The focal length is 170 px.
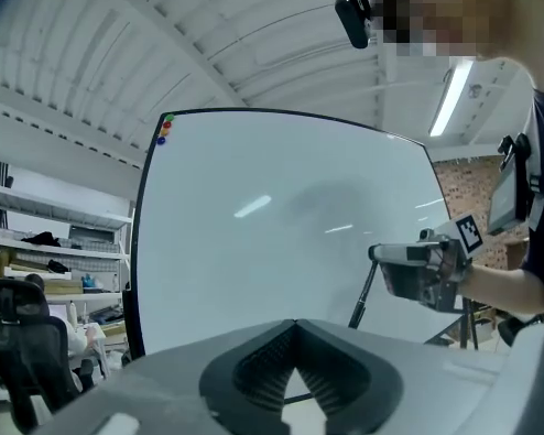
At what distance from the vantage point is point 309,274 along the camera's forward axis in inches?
14.99

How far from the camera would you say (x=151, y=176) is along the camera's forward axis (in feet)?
1.345

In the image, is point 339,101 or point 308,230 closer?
point 308,230

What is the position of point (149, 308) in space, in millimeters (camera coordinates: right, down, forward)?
(-290, 202, 308)

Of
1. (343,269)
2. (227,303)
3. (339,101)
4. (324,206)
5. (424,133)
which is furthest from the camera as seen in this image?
(424,133)

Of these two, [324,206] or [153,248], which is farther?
[324,206]

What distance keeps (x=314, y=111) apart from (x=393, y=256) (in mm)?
2049

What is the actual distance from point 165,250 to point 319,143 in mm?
540

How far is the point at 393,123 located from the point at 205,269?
8.863 ft

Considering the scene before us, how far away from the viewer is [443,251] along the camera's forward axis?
163mm

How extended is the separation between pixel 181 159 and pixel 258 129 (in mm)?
245

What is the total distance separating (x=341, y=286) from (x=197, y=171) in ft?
1.601

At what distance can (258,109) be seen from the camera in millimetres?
527

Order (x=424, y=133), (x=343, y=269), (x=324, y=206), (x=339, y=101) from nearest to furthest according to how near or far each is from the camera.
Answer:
(x=343, y=269)
(x=324, y=206)
(x=339, y=101)
(x=424, y=133)

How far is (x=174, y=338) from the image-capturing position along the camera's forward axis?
295 mm

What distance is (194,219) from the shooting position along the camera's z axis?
38.9cm

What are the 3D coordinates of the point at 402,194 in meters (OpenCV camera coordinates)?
(0.476, -0.096, 0.507)

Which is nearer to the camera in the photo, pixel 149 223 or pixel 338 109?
pixel 149 223

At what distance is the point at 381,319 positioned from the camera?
36.0 cm

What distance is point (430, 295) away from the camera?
0.566 ft

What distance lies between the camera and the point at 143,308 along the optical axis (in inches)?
12.02

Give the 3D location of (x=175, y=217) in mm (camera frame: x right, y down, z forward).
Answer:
(-237, -3, 385)

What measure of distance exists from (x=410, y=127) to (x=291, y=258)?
9.102ft
